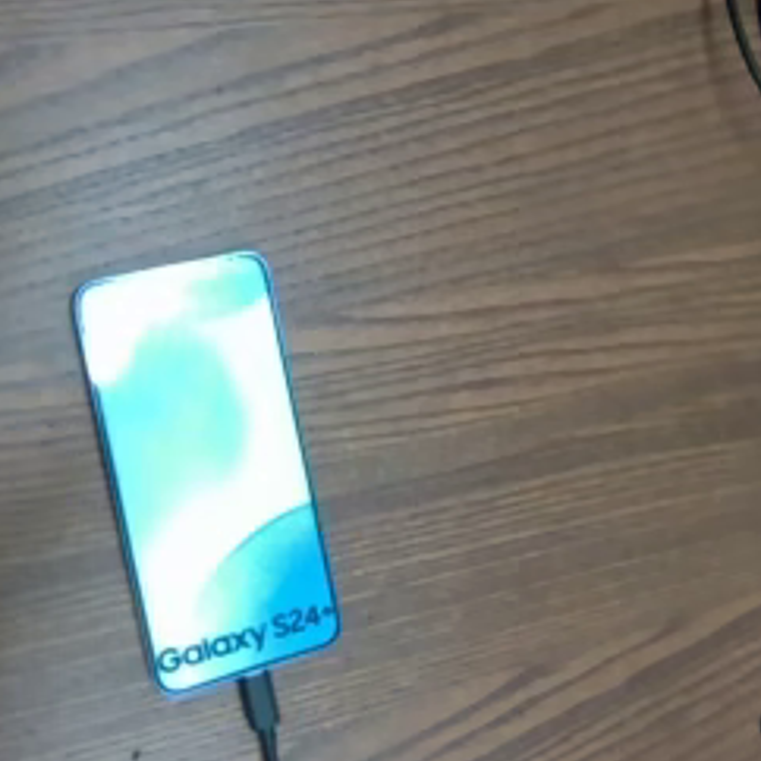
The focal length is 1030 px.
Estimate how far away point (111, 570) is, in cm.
38.4
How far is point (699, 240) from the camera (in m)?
0.480
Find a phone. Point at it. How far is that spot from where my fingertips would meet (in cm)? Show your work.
Where the fingertips would meet: at (310, 656), depth: about 9.5 cm
Phone: at (180, 322), depth: about 38.9 cm
Ahead = object depth - fingertip depth = 38.9 - 9.5 = 29.4 cm
Right of the fingertips: about -5.2 cm
Down from the fingertips: about -2.3 cm
Distance = sqrt(ahead^2 + right^2 + down^2) = sqrt(29.4^2 + (-5.2)^2 + (-2.3)^2) = 29.9 cm
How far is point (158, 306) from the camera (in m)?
0.387
